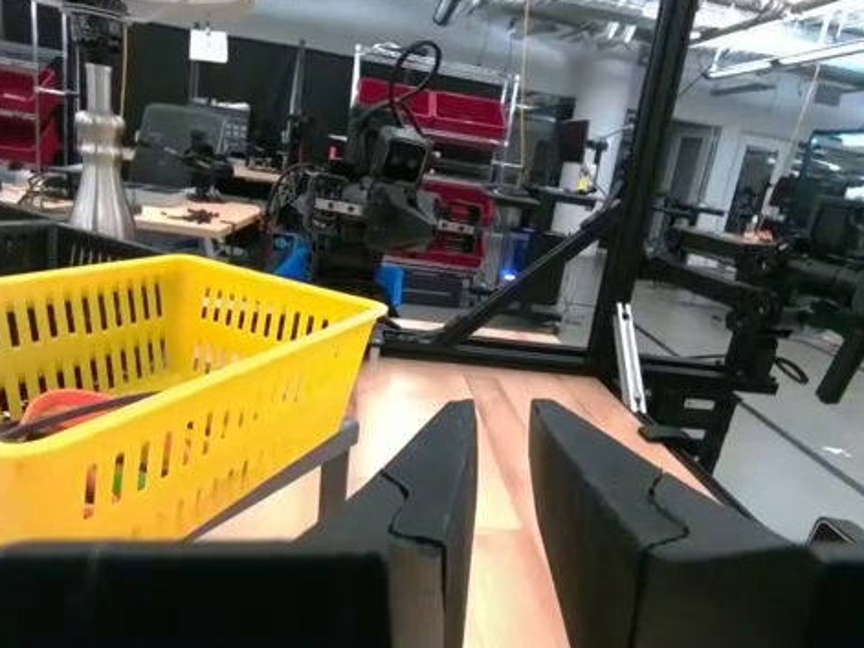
By how much should the gripper move forward to bring its tips level with the basket at 191,329?
6.2 inches.
Check whether the basket at 191,329 lies right of the TCP. Reply YES or NO.
NO.
